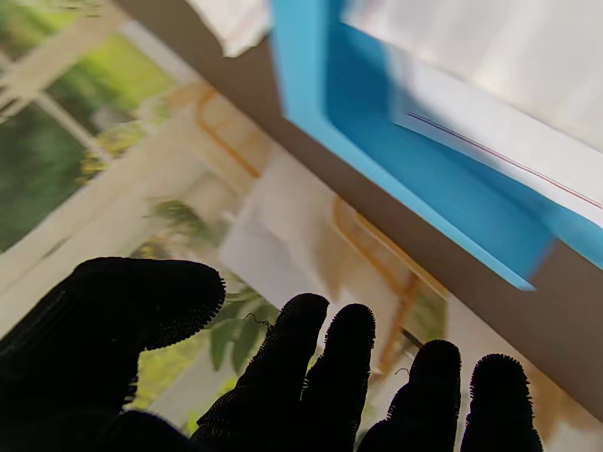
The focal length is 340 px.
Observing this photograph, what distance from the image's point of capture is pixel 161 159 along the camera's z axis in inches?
21.83

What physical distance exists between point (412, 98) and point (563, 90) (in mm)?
107

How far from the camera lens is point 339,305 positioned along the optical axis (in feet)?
1.700

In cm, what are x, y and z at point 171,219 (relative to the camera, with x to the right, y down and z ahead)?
(-19.7, -0.9, 51.9)

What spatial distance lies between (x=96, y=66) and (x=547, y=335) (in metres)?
0.815

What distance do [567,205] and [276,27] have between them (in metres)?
0.224

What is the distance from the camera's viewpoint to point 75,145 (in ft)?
1.799

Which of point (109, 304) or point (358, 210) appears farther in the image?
point (358, 210)

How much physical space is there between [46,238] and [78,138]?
16.9cm

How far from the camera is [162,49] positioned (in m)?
0.636

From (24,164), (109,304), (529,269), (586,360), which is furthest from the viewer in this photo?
(24,164)

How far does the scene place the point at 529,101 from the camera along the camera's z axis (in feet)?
0.620

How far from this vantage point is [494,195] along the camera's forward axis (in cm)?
27.4

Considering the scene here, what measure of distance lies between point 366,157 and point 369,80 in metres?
0.065

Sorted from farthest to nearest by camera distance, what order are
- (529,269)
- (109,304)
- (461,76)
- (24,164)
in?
(24,164) → (529,269) → (461,76) → (109,304)

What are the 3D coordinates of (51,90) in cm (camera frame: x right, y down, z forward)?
(-42.6, -23.0, 58.7)

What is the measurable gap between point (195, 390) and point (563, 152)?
1.513 feet

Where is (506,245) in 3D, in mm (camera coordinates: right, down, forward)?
(157, 15, 263)

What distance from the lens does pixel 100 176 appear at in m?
0.535

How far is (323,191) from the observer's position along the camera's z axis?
1.895 feet

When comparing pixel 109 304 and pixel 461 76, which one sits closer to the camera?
pixel 109 304

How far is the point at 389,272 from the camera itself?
0.556 m

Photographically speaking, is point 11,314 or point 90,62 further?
point 90,62
